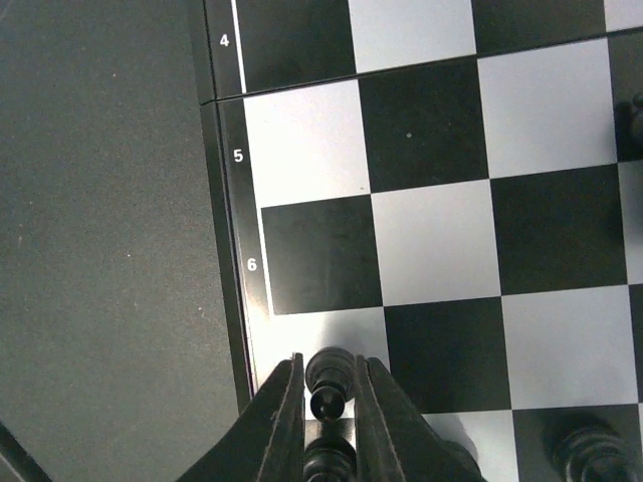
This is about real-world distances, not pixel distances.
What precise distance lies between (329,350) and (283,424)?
0.041 m

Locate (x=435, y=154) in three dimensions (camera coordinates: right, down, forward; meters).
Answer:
(0.032, -0.024, 0.105)

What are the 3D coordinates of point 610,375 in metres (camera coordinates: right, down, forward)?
(0.077, 0.035, 0.102)

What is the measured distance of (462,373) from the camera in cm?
10.8

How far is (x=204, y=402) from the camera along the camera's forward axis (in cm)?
13.4

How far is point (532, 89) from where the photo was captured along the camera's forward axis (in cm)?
10.1

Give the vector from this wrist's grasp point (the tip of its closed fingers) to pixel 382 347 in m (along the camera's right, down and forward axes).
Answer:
(0.015, -0.004, 0.015)

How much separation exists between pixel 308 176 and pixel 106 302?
0.282 feet

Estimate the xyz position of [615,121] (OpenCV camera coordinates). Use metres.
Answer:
(0.076, -0.031, 0.099)

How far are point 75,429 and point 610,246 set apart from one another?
182mm

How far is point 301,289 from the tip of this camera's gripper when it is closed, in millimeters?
27

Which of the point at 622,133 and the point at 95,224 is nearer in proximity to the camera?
the point at 622,133

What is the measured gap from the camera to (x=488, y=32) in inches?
4.00

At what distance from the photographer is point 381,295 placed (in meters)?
0.110

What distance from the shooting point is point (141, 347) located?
0.136 meters

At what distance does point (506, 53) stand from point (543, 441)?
10.4 centimetres

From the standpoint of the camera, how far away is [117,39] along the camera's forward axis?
13.1 centimetres

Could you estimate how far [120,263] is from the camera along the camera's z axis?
0.135 m

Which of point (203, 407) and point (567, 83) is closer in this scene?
point (567, 83)

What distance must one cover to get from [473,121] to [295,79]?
50 mm

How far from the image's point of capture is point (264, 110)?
0.111 meters

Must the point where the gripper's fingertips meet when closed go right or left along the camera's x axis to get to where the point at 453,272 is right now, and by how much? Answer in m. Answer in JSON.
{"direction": "right", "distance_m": 0.034}

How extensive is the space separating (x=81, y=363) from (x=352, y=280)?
0.104 m

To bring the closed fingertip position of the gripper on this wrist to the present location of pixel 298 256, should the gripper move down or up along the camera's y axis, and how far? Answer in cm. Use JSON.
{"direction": "up", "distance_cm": 2.9}
